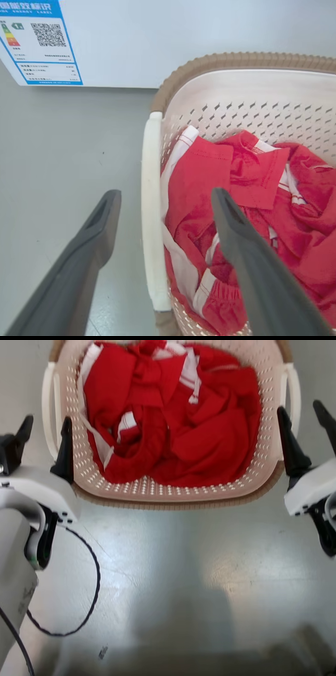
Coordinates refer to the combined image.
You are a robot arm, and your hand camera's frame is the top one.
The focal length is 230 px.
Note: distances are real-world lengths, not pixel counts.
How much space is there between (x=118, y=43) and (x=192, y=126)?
11.1 centimetres

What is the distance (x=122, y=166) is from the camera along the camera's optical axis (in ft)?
0.880

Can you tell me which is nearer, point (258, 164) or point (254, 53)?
point (254, 53)

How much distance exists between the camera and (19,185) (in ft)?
0.790

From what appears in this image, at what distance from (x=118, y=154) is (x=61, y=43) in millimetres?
123

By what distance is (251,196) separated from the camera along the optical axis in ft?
0.785

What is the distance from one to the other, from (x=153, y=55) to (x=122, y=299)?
0.824ft

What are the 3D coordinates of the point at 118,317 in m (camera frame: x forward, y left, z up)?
(0.217, 0.049, -0.147)

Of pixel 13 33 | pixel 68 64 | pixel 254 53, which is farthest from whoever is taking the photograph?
pixel 68 64

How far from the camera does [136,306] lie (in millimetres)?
221

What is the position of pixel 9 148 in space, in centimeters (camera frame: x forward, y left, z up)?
(25.2, 17.4, 2.2)

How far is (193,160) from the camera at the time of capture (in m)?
0.236

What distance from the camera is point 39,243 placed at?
22.6 centimetres

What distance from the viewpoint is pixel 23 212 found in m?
0.233

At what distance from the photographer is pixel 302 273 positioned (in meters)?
0.213

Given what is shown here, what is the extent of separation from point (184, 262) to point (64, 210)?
0.137 meters
